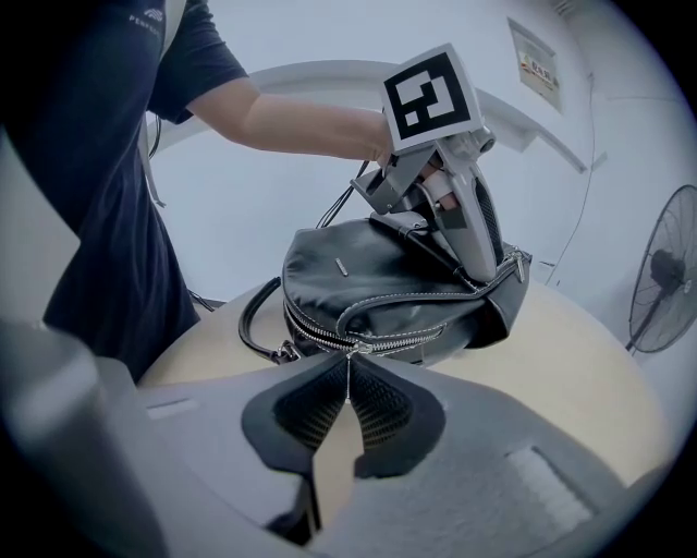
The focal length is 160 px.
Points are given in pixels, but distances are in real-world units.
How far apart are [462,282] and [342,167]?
74.3cm

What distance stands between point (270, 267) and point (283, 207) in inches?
14.67

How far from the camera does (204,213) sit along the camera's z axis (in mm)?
759

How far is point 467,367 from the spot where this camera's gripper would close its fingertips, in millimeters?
175

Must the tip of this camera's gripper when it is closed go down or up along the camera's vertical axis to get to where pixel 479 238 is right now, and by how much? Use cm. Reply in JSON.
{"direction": "up", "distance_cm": 8.5}

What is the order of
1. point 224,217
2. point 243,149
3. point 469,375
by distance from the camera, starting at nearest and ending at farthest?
point 469,375 → point 243,149 → point 224,217

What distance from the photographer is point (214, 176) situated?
662mm

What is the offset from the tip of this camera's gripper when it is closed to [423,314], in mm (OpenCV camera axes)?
(71, -18, 28)

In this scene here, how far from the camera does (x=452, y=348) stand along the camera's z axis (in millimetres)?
139

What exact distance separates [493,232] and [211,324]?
1.316 feet

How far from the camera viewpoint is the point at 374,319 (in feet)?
0.432

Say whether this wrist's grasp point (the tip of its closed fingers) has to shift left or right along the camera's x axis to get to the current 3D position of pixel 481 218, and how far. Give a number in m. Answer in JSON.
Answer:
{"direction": "right", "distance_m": 0.124}

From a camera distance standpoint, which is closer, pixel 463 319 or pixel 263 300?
pixel 463 319

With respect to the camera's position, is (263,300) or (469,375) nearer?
(469,375)

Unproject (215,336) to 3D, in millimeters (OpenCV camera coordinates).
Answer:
(-196, 91, 193)

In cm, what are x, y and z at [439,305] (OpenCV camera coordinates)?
(7.8, 2.7, 13.1)

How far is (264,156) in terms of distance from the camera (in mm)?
639

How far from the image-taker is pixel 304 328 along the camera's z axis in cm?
14.2

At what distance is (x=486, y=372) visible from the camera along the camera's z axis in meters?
0.152

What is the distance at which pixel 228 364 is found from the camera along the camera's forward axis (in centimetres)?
15.9

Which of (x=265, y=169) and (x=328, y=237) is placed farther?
(x=265, y=169)

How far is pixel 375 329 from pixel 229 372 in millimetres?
177

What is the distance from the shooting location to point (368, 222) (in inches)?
10.79

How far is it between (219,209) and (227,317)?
34.51 inches

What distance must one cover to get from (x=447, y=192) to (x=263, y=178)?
2.839 feet

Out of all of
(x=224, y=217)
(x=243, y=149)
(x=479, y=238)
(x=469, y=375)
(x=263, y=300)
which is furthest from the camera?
(x=224, y=217)

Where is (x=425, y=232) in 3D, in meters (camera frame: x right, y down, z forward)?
(0.099, -0.054, 0.200)
